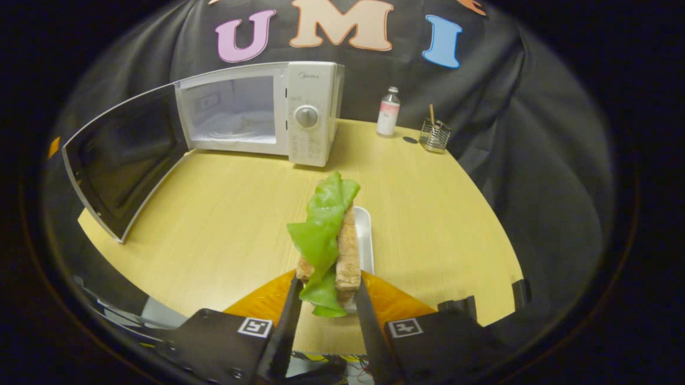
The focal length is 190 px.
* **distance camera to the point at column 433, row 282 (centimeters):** 22.5
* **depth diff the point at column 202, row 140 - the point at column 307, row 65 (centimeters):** 14.9
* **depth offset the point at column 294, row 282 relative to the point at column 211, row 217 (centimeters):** -15.9
